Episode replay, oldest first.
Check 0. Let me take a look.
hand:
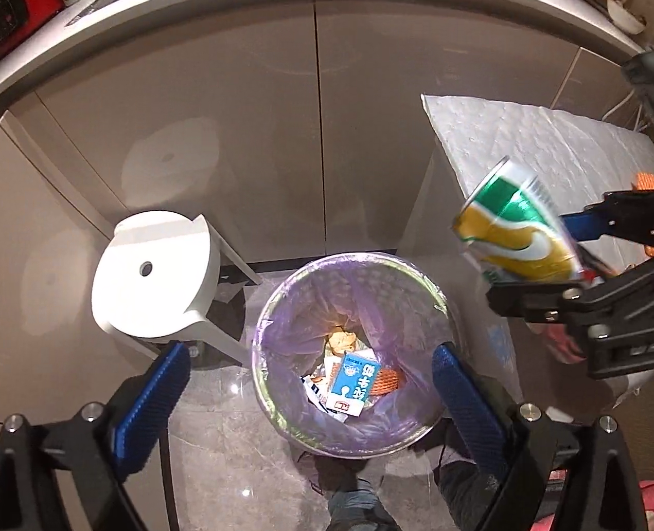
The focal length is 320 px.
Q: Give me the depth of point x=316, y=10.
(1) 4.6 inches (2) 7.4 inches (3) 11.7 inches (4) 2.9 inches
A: 3
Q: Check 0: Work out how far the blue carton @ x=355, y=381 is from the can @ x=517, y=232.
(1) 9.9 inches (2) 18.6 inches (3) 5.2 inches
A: 2
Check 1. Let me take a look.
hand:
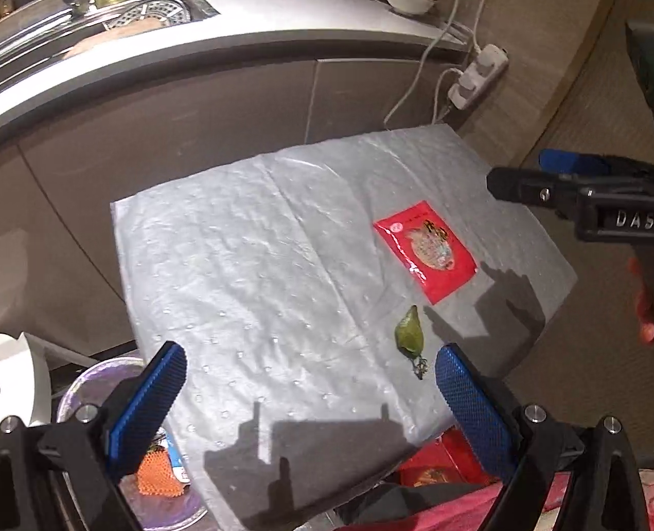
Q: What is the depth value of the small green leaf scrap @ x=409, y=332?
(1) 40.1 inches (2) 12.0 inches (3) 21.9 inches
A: 2
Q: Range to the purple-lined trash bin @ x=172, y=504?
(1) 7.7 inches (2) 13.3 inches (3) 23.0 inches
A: 2
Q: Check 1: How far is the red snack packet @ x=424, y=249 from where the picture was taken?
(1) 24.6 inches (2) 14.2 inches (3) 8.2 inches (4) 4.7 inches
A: 2
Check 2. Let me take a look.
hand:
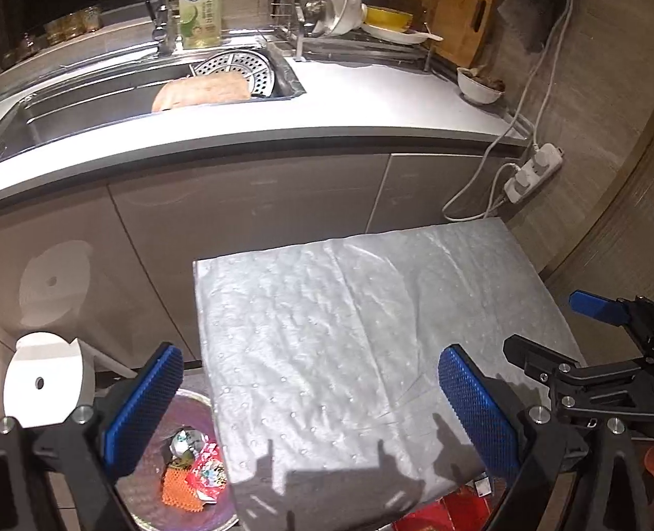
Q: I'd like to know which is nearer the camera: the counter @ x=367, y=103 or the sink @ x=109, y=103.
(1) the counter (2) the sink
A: 1
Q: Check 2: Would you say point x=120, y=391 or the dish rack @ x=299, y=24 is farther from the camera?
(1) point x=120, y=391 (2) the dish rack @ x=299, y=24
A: 2
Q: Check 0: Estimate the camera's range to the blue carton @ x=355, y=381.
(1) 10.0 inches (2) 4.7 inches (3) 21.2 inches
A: 3
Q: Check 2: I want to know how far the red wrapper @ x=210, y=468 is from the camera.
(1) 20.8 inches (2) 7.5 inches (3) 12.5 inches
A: 1
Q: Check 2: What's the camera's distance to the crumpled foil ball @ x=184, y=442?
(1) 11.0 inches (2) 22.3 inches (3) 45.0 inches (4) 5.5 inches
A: 2
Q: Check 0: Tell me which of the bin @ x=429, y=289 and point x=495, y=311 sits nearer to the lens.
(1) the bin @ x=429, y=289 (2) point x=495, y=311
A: 2
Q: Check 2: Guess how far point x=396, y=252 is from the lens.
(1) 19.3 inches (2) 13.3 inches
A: 1
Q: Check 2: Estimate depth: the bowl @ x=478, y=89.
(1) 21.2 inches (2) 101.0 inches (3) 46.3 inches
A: 1
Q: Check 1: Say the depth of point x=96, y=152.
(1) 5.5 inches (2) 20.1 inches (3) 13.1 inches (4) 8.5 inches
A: 3
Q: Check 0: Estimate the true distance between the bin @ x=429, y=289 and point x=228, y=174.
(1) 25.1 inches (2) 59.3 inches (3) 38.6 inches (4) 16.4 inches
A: 4
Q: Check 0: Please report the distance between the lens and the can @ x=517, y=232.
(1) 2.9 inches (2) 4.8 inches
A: 2
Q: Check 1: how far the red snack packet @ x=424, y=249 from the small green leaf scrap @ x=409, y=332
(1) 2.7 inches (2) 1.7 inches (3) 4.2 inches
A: 3
